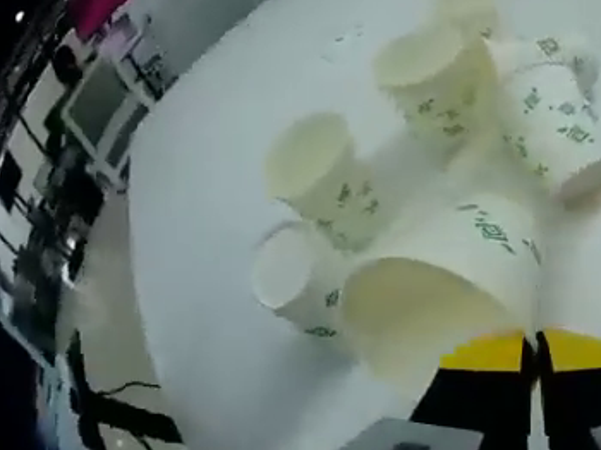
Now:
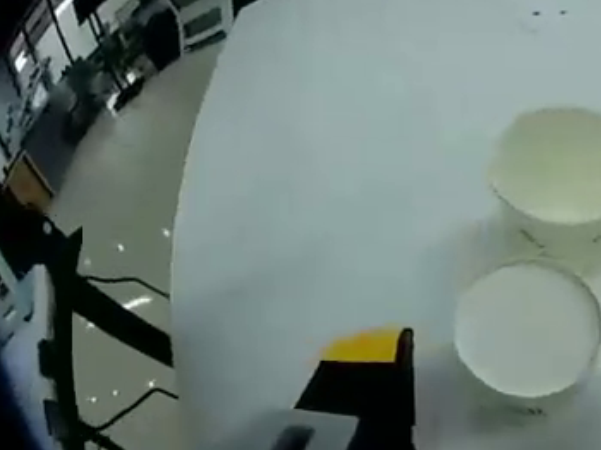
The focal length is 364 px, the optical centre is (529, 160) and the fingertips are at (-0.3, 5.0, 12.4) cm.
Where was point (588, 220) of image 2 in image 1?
[312, 183]
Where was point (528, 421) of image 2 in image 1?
[331, 345]
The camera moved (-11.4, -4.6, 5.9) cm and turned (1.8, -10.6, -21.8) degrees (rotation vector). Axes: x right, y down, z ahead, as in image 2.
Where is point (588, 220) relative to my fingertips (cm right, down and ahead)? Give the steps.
In image 1: (312, 183)
Lens distortion: too large to triangulate
Depth by eye ≈ 14.8 cm
Right of the camera = (x - centre x) · depth / focal length = (588 - 529) · 14.8 / 364 = 2.4 cm
Down from the camera = (y - centre y) · depth / focal length = (220 - 160) · 14.8 / 364 = 2.4 cm
From the fingertips = (right, down, depth) - fingertips = (2.4, 2.4, 14.8) - (-0.3, 5.0, 12.4) = (2.7, -2.6, 2.4) cm
Would the fingertips close on that exact spot? no
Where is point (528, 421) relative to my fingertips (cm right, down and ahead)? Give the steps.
In image 1: (331, 345)
Lens distortion: too large to triangulate
Depth by eye ≈ 15.7 cm
Right of the camera ≈ -0.1 cm
Down from the camera ≈ 13.9 cm
From the fingertips = (right, down, depth) - fingertips = (-0.1, 13.9, 15.7) - (-0.3, 5.0, 12.4) = (0.2, 8.9, 3.3) cm
Would the fingertips close on that exact spot? no
